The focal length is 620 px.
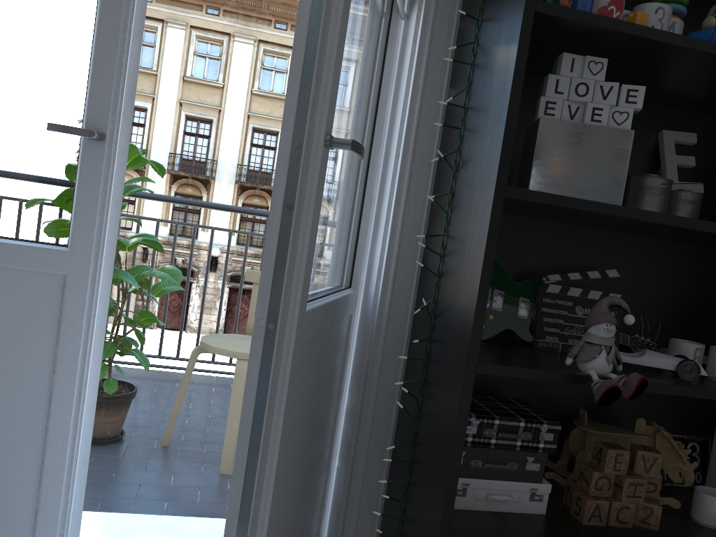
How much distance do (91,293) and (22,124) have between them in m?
0.40

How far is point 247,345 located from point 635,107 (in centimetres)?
175

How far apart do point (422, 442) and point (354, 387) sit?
30cm

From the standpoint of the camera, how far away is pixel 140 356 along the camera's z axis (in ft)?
7.78

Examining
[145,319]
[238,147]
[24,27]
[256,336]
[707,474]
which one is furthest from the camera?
[238,147]

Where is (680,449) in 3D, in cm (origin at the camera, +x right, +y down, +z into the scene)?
(72, 39, 138)

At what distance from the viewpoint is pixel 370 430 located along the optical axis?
4.60 feet

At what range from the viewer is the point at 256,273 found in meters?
2.73

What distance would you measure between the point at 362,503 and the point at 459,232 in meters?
0.68

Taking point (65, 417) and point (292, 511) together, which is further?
point (65, 417)

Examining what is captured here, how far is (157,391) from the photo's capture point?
314 cm

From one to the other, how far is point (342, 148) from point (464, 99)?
16.4 inches

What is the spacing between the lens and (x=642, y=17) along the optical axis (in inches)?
42.5

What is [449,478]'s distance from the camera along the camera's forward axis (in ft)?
3.46

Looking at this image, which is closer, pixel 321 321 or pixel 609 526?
pixel 321 321

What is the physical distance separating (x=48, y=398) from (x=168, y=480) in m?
0.83

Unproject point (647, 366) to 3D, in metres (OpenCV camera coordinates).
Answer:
(0.61, 0.20, 1.31)

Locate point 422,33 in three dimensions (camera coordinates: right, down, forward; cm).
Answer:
(14, -52, 135)

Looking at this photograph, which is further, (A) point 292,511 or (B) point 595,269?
(B) point 595,269

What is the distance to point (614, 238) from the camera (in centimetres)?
145

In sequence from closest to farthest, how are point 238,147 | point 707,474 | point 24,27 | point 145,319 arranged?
1. point 24,27
2. point 707,474
3. point 145,319
4. point 238,147

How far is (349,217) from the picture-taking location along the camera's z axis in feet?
4.32

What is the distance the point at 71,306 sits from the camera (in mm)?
1406
